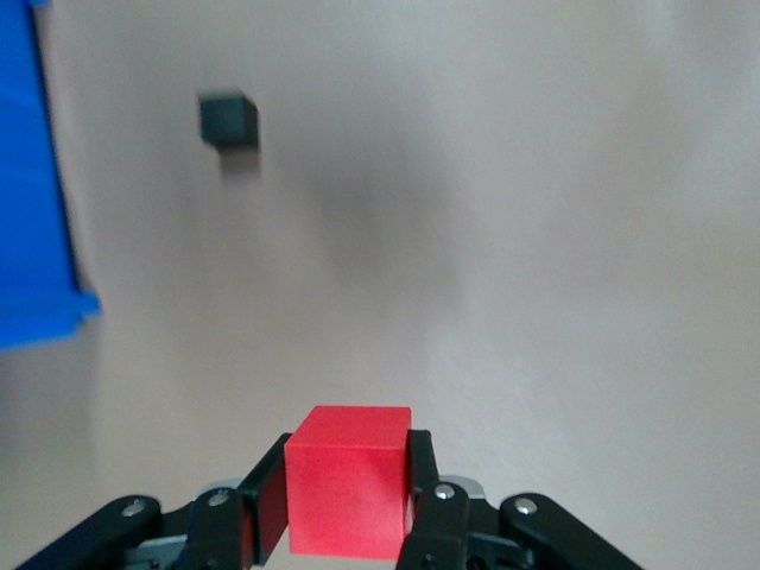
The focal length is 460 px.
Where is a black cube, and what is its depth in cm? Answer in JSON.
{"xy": [228, 113], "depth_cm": 34.1}
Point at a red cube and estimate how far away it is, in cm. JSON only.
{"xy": [347, 451], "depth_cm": 13.1}
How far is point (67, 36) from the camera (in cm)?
39.8
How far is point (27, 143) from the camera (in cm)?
37.2
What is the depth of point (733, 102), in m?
0.332
